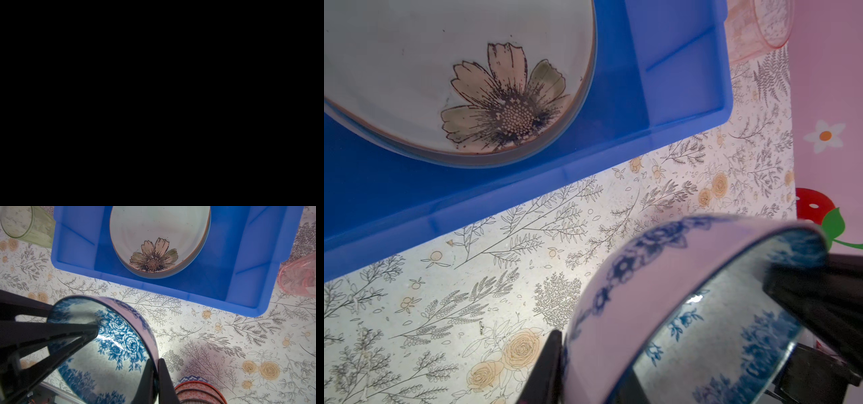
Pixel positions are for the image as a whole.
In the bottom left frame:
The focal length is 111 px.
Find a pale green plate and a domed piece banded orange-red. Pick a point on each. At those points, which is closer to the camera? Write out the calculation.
Pale green plate: at (154, 231), depth: about 23.2 cm
Domed piece banded orange-red: at (194, 391), depth: about 19.6 cm
Depths: 19.6 < 23.2
Answer: domed piece banded orange-red
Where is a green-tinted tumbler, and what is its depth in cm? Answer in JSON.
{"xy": [25, 226], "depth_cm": 22.1}
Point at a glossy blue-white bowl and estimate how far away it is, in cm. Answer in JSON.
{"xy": [120, 343], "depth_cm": 14.3}
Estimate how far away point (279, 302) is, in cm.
23.6
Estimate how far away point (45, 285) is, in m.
0.326
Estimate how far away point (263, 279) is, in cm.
15.7
